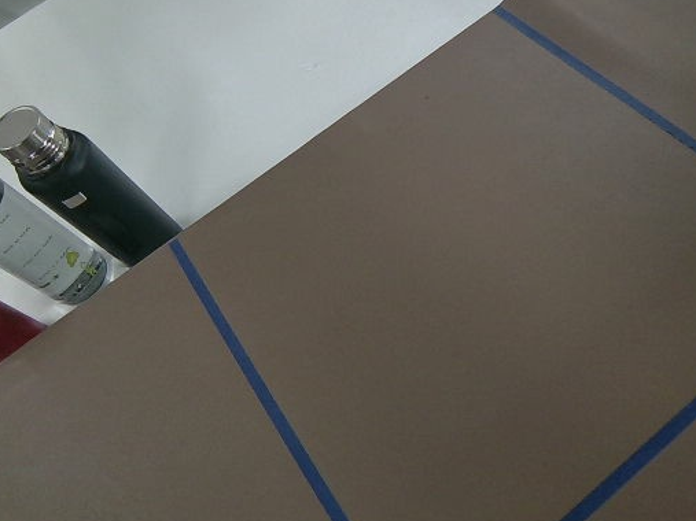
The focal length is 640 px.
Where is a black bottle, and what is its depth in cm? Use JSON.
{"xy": [61, 167], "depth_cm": 55.6}
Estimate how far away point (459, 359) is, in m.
0.48
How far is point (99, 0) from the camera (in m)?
1.02
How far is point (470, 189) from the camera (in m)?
0.56
